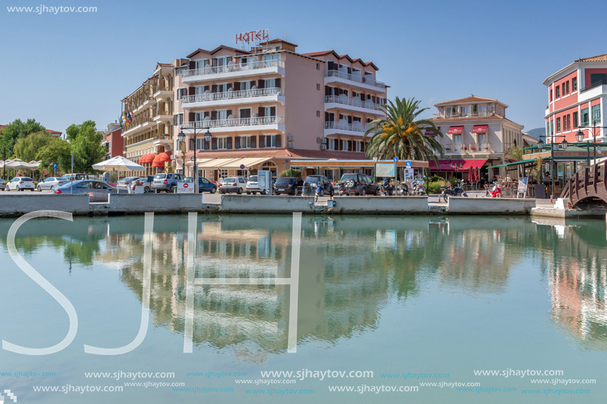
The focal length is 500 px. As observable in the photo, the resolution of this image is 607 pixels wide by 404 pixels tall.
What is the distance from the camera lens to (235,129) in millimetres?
54344

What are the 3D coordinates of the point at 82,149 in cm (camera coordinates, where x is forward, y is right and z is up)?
(7925, -3498, 838)

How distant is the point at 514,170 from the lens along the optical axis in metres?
61.7

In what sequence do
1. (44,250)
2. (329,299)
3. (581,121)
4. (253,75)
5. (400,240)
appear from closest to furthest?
(329,299)
(44,250)
(400,240)
(581,121)
(253,75)

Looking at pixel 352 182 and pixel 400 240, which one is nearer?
pixel 400 240

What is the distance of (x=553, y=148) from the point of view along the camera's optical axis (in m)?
34.2

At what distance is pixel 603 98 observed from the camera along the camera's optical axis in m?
40.2

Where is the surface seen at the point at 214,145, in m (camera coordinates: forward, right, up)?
(56.94, -10.16, 6.40)

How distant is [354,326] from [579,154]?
32076 mm

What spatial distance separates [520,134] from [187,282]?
73.0m

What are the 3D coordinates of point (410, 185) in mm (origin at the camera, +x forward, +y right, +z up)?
(38938, 8285, 1287)

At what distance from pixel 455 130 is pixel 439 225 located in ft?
133

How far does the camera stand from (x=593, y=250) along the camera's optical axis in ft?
59.5

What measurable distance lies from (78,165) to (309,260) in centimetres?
7238

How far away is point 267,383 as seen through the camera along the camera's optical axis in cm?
687

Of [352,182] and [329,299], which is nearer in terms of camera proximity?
[329,299]

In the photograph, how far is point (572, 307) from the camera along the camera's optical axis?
34.4 ft

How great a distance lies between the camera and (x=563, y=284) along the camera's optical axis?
12.7 metres

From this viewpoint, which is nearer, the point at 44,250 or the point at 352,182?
the point at 44,250

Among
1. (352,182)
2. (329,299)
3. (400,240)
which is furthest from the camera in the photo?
(352,182)

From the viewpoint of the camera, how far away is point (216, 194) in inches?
1727

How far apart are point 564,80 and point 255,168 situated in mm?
31831

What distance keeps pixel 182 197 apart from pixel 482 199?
1856 cm
